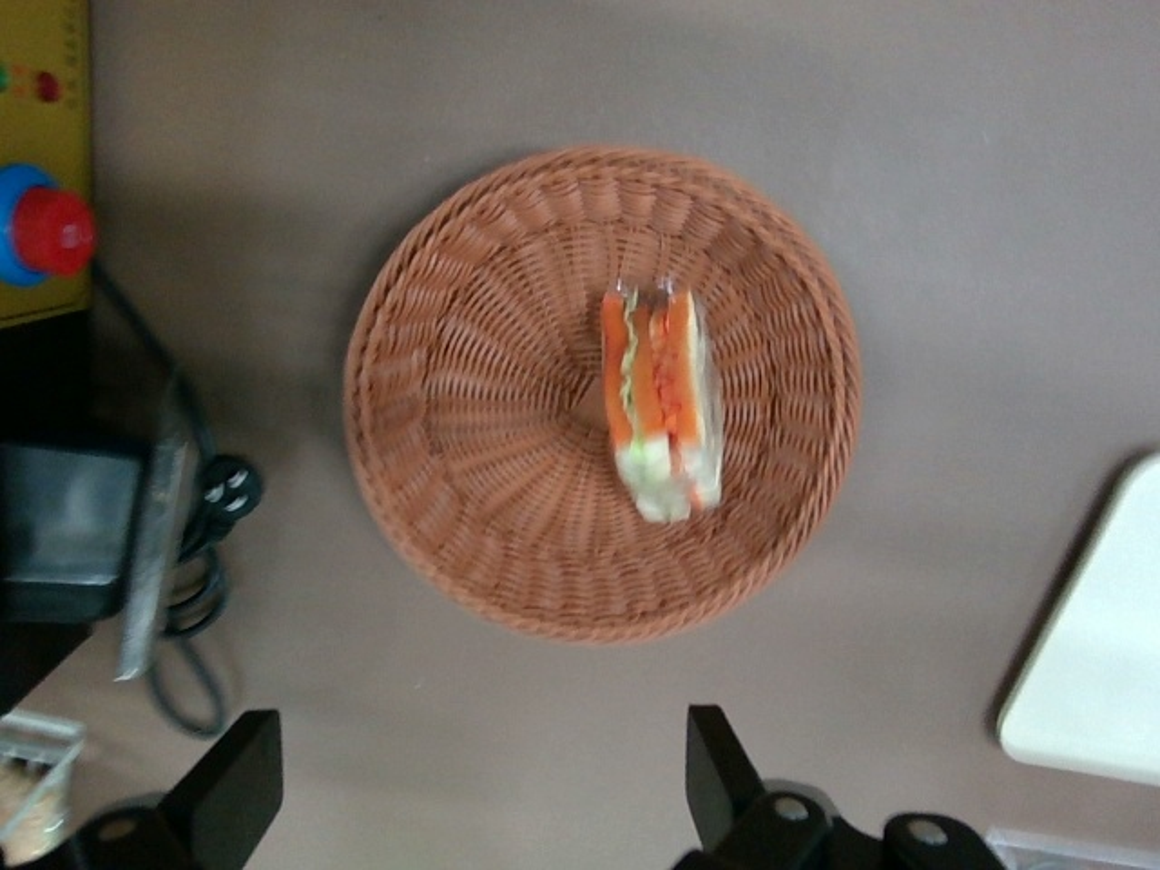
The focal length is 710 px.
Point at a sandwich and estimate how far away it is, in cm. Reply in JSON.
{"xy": [662, 399], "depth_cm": 34.0}
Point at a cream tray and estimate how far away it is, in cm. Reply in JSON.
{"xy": [1097, 669], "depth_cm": 53.5}
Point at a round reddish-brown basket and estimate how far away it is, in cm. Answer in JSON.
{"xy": [463, 417], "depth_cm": 43.6}
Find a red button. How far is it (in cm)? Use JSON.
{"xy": [48, 227], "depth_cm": 32.8}
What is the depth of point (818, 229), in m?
0.42
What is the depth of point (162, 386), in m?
0.43
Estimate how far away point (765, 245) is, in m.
0.38
